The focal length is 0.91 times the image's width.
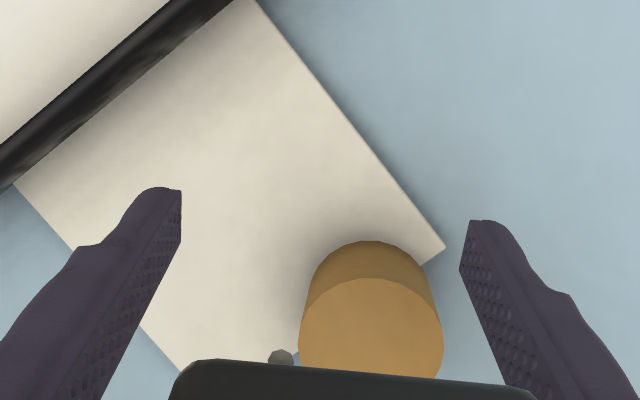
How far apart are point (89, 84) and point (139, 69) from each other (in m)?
0.030

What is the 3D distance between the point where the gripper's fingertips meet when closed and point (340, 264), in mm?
75

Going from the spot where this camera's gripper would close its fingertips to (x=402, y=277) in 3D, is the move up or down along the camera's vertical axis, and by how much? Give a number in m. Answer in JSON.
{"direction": "down", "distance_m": 0.021}

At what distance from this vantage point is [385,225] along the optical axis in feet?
0.859

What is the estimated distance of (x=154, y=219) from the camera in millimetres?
145

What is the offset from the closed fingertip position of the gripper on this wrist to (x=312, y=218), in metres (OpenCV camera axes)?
(-0.004, 0.000, 0.095)

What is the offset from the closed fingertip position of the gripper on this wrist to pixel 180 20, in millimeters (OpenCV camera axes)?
(-52, -75, 47)

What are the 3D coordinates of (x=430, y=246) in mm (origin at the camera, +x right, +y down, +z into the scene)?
(49, 21, 263)

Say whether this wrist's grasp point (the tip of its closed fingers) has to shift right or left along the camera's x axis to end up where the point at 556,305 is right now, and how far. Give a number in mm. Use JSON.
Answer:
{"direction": "right", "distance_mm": 49}

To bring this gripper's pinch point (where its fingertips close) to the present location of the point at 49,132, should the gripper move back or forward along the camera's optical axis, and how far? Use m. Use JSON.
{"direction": "forward", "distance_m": 0.063}

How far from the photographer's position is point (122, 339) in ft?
0.387

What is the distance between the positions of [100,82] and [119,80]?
0.018 metres

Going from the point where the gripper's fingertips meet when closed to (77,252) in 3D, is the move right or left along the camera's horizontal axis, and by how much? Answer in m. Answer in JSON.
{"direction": "left", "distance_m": 0.053}

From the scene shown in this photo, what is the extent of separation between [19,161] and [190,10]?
9.7 cm

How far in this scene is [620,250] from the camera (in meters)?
0.265

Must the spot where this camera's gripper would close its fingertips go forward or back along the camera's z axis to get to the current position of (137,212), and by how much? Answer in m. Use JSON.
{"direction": "back", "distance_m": 0.022}

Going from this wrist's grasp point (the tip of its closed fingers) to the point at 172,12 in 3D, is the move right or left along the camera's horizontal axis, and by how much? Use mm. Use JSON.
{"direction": "left", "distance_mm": 53}

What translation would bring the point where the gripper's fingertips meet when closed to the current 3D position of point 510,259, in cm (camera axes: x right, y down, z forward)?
(4.6, 0.6, -2.4)

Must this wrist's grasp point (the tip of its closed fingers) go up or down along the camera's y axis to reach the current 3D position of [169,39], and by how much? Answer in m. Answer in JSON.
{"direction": "up", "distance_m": 0.071}

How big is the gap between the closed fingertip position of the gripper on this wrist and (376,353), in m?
0.072
